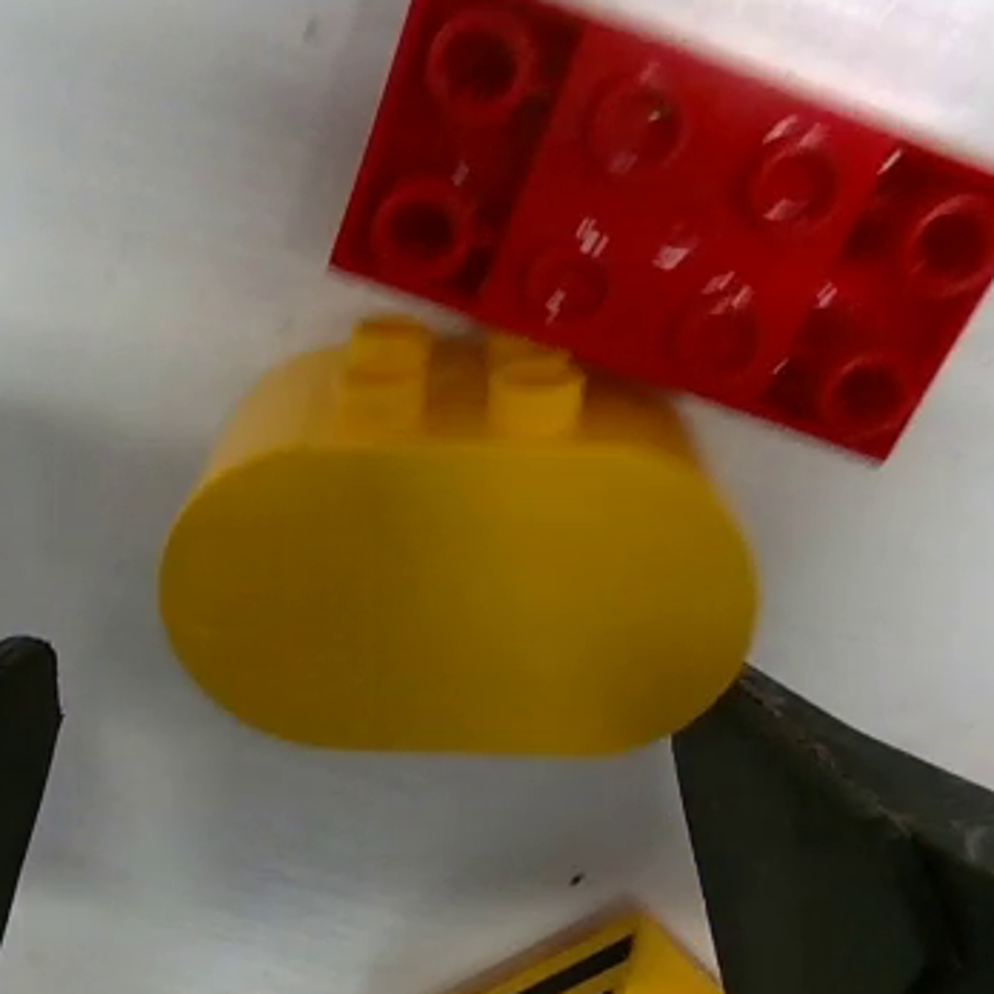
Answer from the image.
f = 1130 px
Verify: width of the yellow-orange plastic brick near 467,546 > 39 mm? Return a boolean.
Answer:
true
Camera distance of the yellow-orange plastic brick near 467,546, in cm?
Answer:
Maybe 11.4 cm.
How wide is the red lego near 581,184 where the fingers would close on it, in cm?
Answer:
Best guess: 3.0 cm.
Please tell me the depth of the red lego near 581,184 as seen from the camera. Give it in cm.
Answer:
That's 10.7 cm.
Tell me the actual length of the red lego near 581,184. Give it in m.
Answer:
Around 0.062 m long.
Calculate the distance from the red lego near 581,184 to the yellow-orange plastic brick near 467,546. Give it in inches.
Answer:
approx 1.4 in
